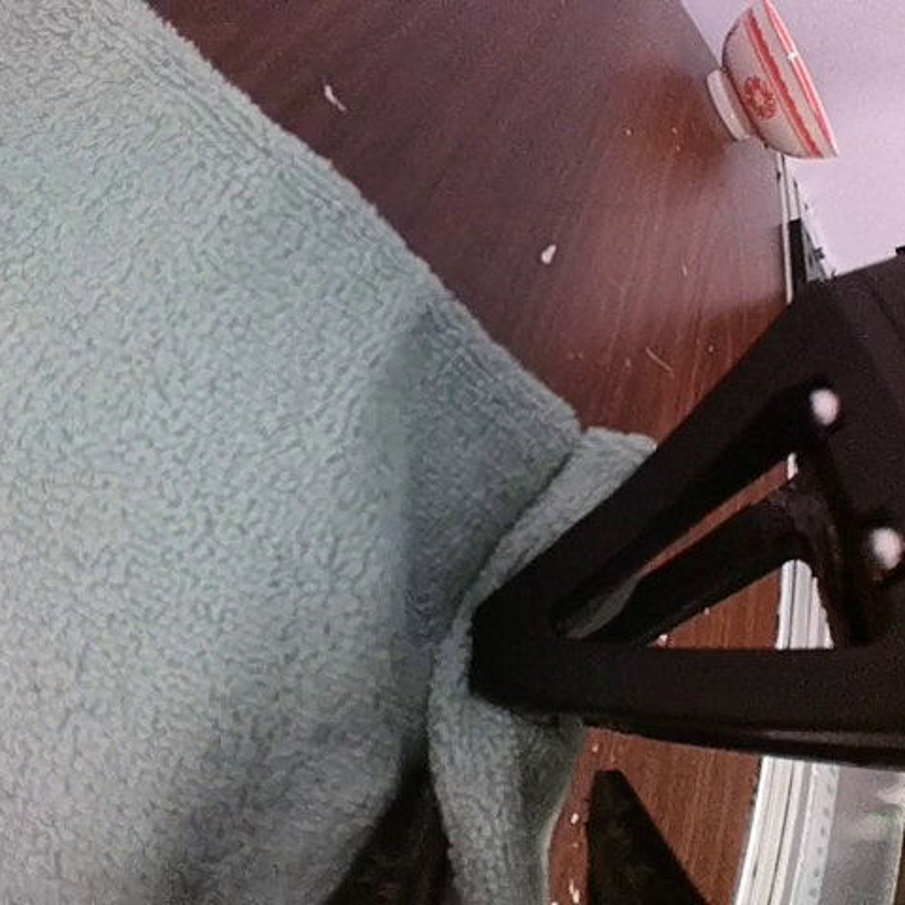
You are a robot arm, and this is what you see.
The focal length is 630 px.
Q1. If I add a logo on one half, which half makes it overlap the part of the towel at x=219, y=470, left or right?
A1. left

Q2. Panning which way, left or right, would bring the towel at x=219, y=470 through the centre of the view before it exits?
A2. left

